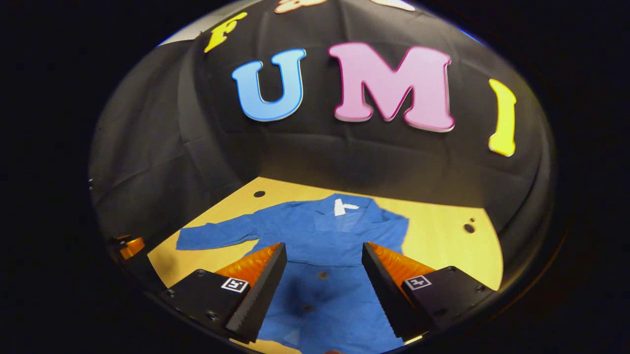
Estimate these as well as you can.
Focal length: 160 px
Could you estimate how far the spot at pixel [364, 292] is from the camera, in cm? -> The depth is 22.8 cm.
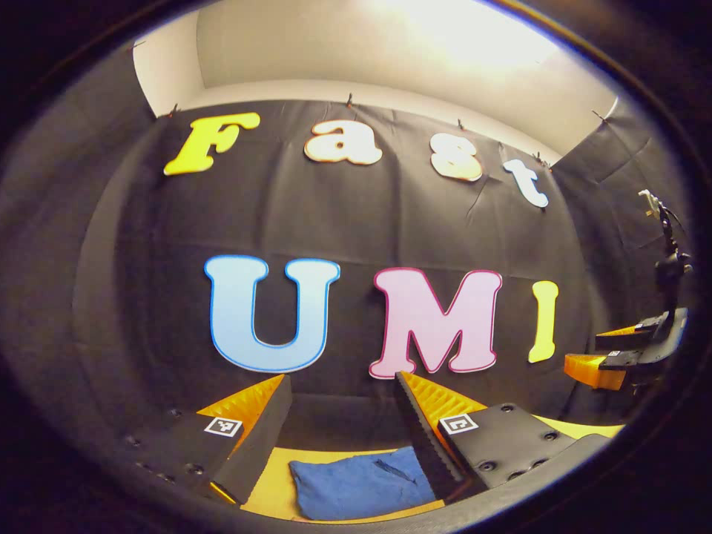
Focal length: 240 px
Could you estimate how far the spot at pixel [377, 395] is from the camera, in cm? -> The depth is 50.8 cm.
